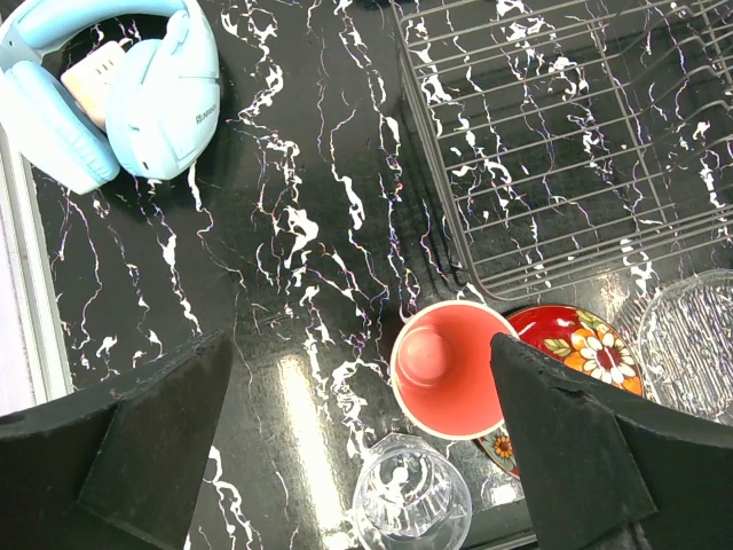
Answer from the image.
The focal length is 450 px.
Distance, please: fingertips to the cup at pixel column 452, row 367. ~26.7 centimetres
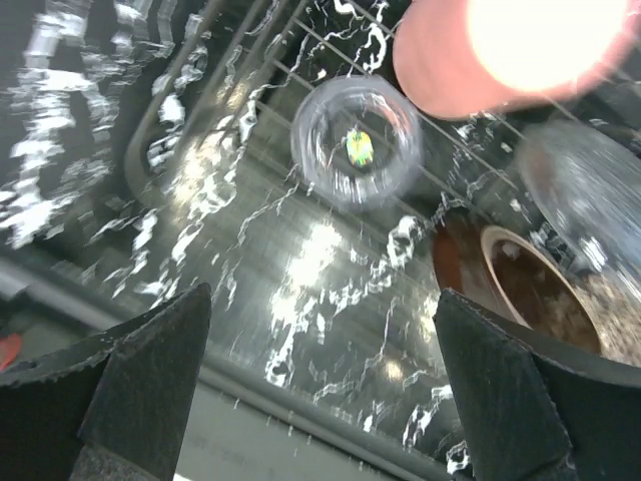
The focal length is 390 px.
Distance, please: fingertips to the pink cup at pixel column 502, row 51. ~11.8 centimetres
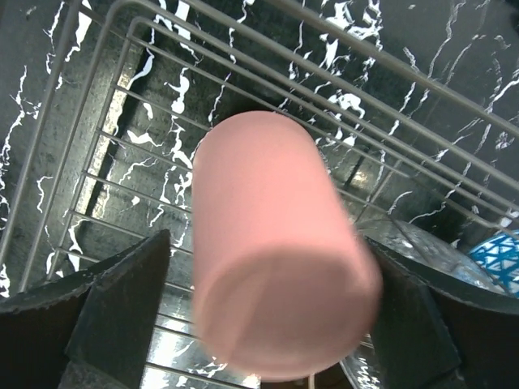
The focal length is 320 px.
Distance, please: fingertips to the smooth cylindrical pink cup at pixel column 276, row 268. ~6.0 centimetres
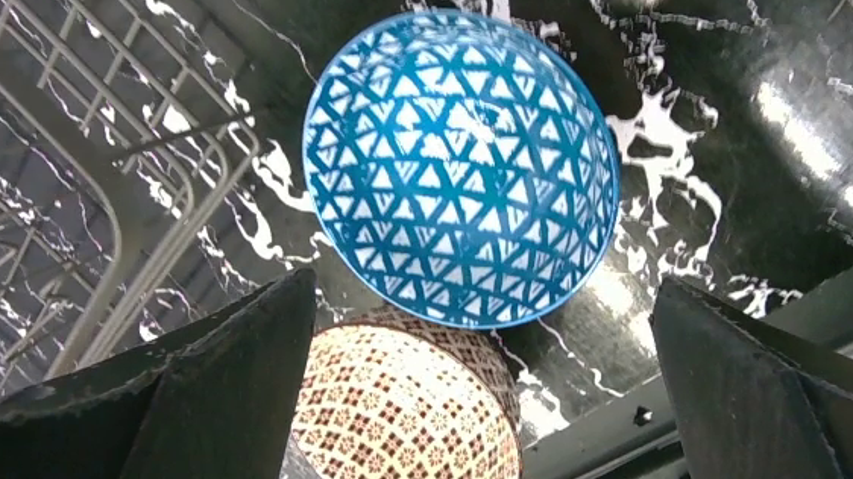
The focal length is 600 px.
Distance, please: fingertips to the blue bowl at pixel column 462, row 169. ~10.5 centimetres
